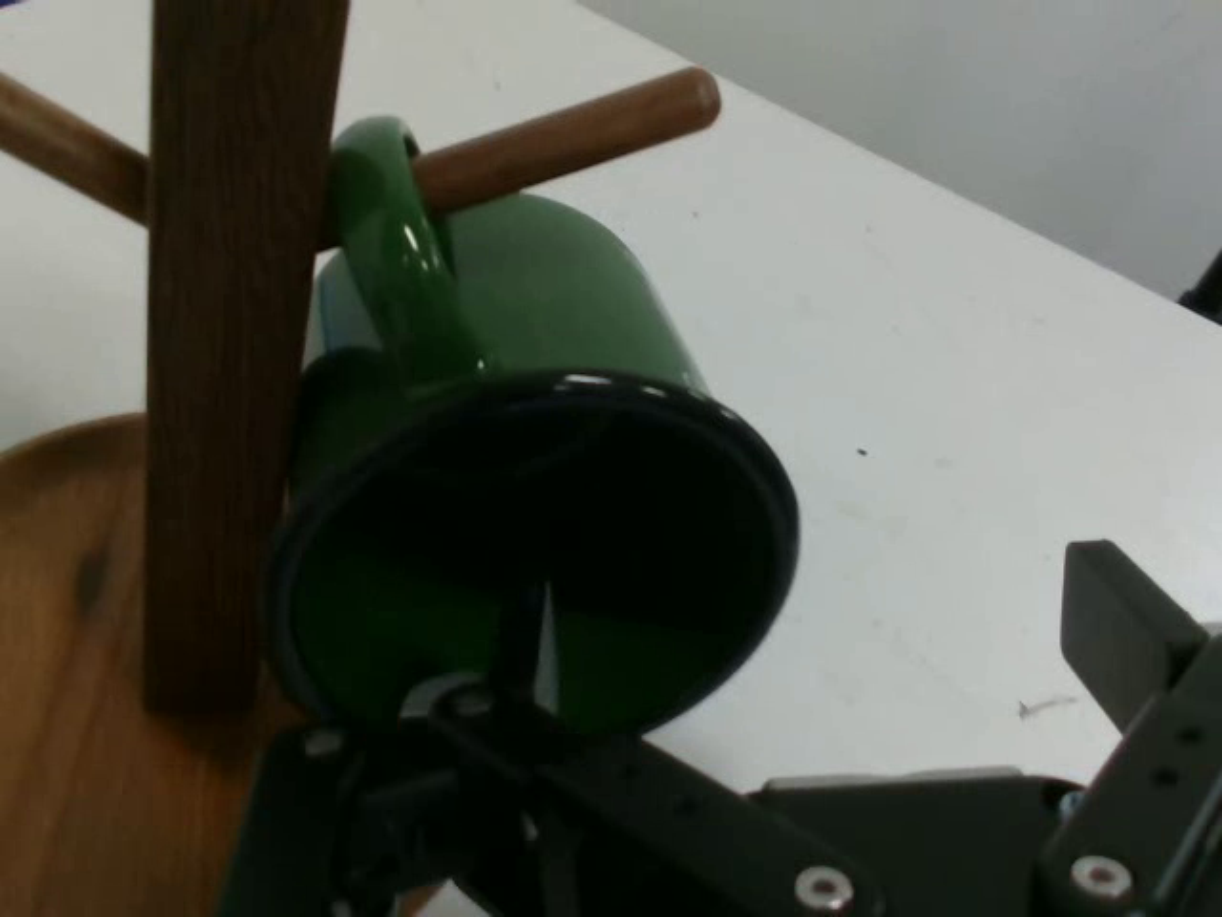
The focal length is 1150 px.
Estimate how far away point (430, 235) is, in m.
0.178
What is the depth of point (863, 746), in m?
0.295
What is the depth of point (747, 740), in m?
0.286
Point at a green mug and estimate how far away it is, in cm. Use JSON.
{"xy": [625, 486], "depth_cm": 24.0}
